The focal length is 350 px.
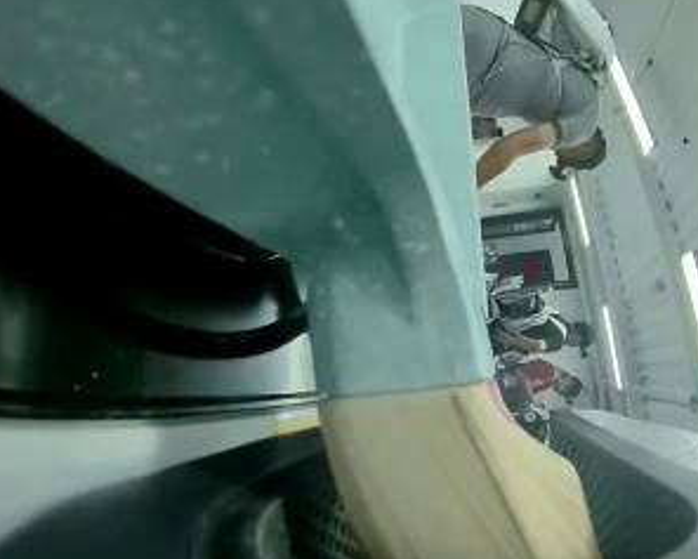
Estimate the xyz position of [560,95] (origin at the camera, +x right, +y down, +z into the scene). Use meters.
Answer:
(0.634, -0.590, 0.891)

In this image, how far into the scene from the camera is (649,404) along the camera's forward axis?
10.620 ft

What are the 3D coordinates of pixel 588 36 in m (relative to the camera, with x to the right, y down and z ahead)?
(0.681, -0.757, 0.767)

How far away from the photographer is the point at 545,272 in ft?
12.555

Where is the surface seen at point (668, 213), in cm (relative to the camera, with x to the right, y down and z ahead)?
(293.0, -59.0, 238.7)

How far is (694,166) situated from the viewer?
1.857 metres

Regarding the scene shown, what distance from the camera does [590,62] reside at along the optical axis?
0.827 metres

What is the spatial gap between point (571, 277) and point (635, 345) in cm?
123.2

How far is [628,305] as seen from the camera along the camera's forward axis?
3.517 meters

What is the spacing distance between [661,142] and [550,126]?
102.60 inches

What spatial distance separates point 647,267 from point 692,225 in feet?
3.217

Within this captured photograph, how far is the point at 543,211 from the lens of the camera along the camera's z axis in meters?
3.902

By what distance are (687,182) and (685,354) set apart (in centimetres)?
168.2

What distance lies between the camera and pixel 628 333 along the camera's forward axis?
11.295ft

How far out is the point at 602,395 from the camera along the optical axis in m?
3.597

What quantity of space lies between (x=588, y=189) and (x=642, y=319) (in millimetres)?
1840

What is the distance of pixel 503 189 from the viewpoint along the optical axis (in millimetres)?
3916
